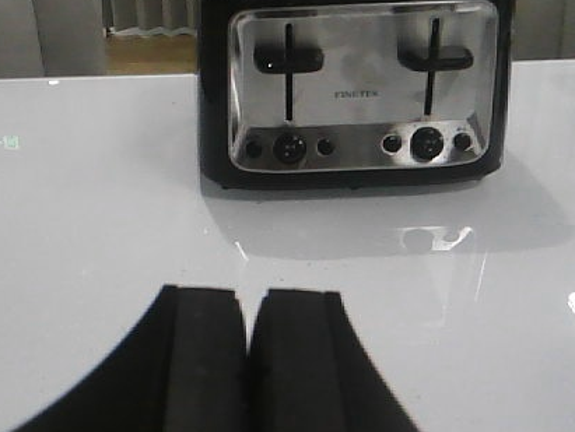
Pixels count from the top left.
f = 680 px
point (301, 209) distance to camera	23 inches.
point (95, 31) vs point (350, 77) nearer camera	Point (350, 77).
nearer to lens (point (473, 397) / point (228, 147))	Point (473, 397).
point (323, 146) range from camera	22 inches.
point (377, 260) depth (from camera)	20 inches.
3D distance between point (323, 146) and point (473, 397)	10 inches.
